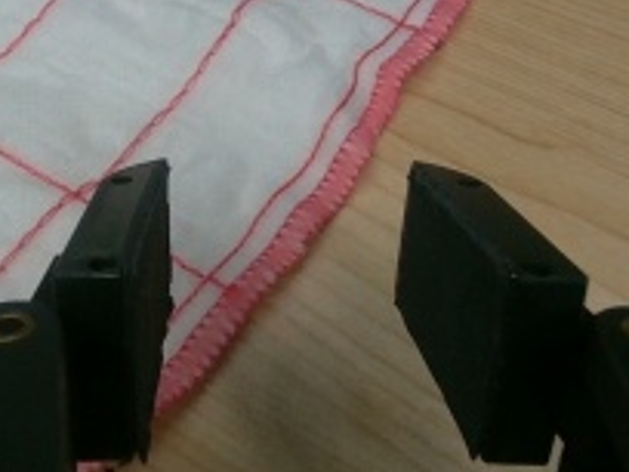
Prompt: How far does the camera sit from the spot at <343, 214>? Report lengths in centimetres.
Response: The spot at <343, 214> has a depth from the camera of 15.1 cm.

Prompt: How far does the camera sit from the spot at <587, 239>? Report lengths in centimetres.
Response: The spot at <587, 239> has a depth from the camera of 15.6 cm.

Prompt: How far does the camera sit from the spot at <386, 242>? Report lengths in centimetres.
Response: The spot at <386, 242> has a depth from the camera of 14.9 cm.

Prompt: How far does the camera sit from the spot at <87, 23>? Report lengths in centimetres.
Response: The spot at <87, 23> has a depth from the camera of 17.2 cm.

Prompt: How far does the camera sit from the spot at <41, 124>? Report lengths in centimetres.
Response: The spot at <41, 124> has a depth from the camera of 15.4 cm.

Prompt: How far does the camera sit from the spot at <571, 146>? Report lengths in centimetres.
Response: The spot at <571, 146> has a depth from the camera of 16.9 cm.

